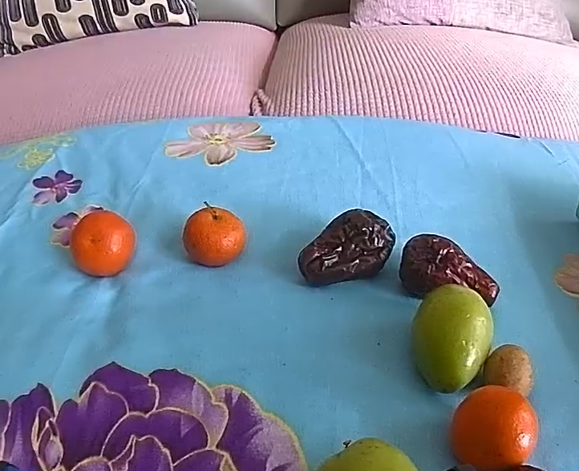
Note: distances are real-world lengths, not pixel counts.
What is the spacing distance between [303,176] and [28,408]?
0.236m

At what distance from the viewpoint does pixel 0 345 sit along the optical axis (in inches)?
8.65

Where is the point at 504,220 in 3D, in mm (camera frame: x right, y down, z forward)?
(146, -15, 312)

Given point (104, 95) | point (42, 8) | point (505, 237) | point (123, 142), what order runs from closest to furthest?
point (505, 237)
point (123, 142)
point (104, 95)
point (42, 8)

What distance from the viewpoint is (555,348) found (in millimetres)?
222

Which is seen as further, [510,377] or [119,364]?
[119,364]

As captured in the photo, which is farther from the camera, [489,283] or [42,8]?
[42,8]

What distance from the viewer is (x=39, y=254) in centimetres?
28.3

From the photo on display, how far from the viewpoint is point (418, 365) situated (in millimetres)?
206

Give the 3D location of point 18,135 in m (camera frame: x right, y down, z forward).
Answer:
(-0.304, -0.127, 0.497)

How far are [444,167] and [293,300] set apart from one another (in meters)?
0.182

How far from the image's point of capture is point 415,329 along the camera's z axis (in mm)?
212

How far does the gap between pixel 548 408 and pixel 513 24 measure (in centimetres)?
72.7

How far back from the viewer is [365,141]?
391mm

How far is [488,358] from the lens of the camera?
20.2cm

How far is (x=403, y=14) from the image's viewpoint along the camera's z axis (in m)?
0.729

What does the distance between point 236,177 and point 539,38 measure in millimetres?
678

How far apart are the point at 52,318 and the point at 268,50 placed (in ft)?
2.298

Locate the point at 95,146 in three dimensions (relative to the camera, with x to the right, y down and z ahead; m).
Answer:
(-0.163, -0.081, 0.396)

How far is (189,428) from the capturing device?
0.185 meters

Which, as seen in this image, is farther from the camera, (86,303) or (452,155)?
(452,155)

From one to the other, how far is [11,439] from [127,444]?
0.055 meters

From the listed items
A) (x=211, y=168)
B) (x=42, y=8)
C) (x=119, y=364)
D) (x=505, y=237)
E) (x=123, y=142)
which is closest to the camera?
(x=119, y=364)
